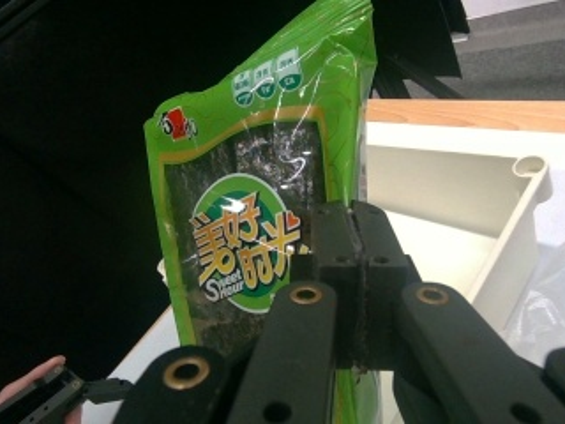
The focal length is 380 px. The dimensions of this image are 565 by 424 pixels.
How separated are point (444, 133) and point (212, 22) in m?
0.907

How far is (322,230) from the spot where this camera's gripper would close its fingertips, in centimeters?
1.9

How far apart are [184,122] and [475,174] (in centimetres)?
19.5

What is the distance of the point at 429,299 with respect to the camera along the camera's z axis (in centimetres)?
6.9

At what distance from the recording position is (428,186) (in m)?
0.301

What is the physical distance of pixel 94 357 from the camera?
1.158m

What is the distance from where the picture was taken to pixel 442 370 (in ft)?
0.176

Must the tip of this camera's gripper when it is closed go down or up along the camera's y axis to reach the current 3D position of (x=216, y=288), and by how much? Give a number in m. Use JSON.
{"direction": "down", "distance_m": 0.023}

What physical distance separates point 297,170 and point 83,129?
1.079 meters

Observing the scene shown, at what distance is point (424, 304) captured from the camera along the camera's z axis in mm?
67

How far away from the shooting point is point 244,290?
0.147 meters

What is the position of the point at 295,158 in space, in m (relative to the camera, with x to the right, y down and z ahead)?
(0.005, -0.018, 0.130)

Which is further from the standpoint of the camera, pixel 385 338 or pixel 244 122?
pixel 244 122

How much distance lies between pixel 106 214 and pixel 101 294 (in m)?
0.234

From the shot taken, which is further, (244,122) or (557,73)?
(557,73)

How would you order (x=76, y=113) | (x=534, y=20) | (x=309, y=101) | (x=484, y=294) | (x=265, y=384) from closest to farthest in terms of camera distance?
1. (x=265, y=384)
2. (x=309, y=101)
3. (x=484, y=294)
4. (x=76, y=113)
5. (x=534, y=20)

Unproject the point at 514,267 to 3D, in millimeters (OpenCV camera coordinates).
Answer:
(137, 33, 215)

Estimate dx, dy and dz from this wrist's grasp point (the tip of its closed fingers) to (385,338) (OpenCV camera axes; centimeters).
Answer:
(0.4, 1.8, -3.1)

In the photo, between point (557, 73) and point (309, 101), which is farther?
point (557, 73)

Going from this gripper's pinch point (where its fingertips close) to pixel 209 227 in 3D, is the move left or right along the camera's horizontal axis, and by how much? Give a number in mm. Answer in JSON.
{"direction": "left", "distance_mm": 47}

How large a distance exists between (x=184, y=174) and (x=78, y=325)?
1.150 meters

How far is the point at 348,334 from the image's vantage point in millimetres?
81

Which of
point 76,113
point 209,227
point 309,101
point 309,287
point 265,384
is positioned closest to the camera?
point 265,384

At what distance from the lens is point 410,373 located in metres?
0.069

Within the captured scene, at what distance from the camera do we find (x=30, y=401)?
314 millimetres

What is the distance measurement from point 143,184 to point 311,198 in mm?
1119

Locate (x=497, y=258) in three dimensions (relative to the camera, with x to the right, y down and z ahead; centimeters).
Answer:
(11.1, 2.4, 19.0)
